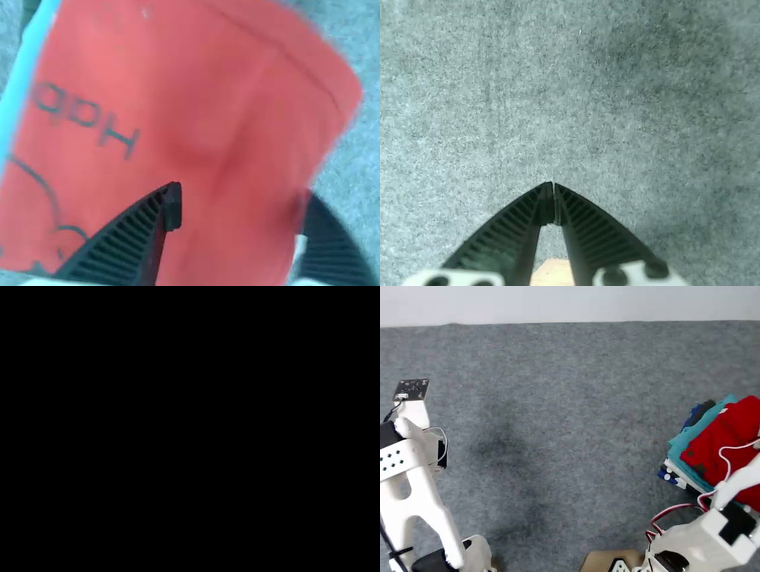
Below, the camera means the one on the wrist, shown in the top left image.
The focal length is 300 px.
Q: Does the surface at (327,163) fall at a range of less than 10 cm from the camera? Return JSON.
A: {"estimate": false}
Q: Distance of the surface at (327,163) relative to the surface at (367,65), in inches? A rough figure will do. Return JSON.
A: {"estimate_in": 3}
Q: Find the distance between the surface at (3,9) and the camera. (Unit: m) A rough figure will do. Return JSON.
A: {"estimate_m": 0.22}
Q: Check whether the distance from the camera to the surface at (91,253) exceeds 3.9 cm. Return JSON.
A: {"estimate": true}
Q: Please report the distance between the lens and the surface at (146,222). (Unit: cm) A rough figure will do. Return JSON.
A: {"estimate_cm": 11}
